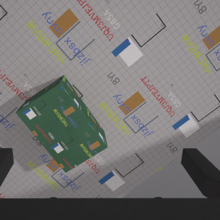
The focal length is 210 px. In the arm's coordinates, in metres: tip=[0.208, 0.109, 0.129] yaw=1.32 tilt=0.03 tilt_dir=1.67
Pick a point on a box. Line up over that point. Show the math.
Box: at (63, 124)
Spot straight below the gripper: (89, 81)
Gap right in the picture ≈ -0.036 m
Gap up in the picture ≈ -0.048 m
Picture right, in the arm's axes = (cos(yaw), sin(yaw)) = (cos(1.32), sin(1.32)) = (0.248, 0.969)
Picture up, in the arm's axes = (-sin(yaw), cos(yaw)) = (-0.969, 0.248)
Move = gap right × picture right + gap up × picture up = -0.036 × (0.248, 0.969) + (-0.048) × (-0.969, 0.248) = (0.038, -0.047) m
Target = tip + move = (0.208, 0.109) + (0.038, -0.047) = (0.246, 0.062) m
Distance to move = √(0.038² + (-0.047)²) = 0.060 m
Lined up before moving (within 0.02 m)? 0.060 ≥ 0.02, so no
